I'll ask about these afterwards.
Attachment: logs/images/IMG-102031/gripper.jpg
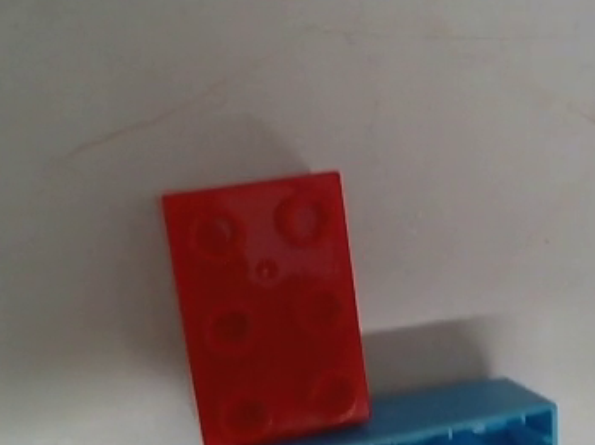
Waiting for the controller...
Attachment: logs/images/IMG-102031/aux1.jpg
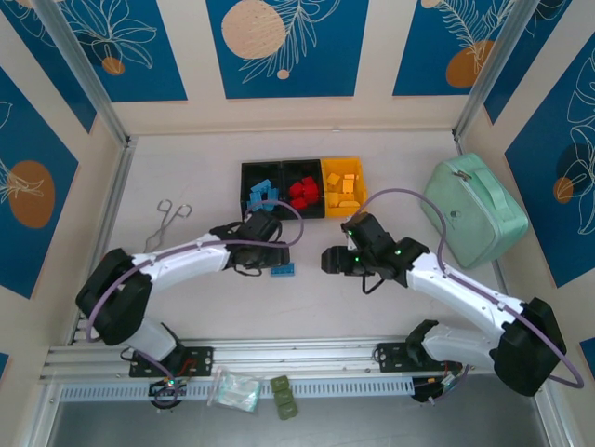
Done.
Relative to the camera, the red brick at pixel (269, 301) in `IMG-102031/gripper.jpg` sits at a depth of 12 cm.
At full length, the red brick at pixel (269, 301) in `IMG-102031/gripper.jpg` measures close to 5 cm.
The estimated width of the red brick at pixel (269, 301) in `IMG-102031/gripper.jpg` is 3 cm.
